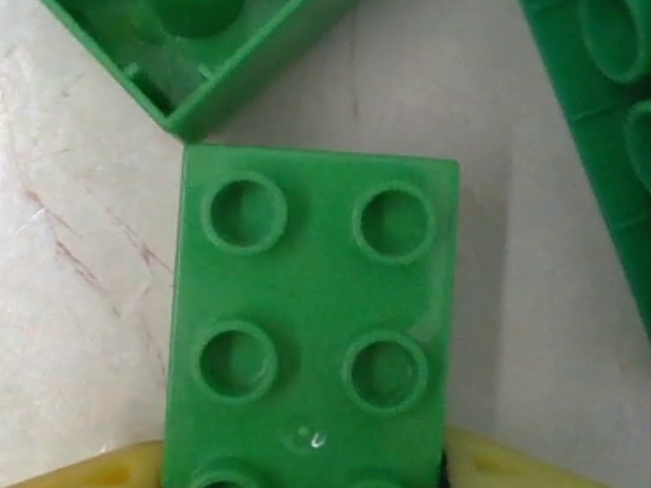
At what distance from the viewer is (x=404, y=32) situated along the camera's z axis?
0.10 meters

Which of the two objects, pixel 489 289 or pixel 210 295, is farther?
pixel 489 289

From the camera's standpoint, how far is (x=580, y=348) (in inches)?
3.84

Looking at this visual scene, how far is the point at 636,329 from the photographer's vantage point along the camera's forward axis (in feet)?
0.32

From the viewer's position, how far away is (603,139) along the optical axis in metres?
0.10

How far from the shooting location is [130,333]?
94 mm

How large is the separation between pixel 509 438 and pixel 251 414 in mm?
41

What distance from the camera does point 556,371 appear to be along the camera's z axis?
0.10 meters

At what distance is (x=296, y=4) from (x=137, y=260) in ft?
0.14

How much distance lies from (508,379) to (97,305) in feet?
0.19

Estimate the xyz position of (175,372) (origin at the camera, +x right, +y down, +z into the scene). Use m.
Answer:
(-0.017, 0.014, 0.075)

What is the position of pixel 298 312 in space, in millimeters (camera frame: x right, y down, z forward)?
(-3, 7, 75)

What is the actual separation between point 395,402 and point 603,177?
0.04 meters

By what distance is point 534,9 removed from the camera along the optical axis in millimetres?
95

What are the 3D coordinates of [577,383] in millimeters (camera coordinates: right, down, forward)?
(35, 19, 98)

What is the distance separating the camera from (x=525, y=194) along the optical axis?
3.81 inches

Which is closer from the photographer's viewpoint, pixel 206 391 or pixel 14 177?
pixel 206 391

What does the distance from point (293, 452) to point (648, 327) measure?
0.05 metres

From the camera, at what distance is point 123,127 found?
0.09 meters

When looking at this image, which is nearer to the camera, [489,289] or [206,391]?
[206,391]
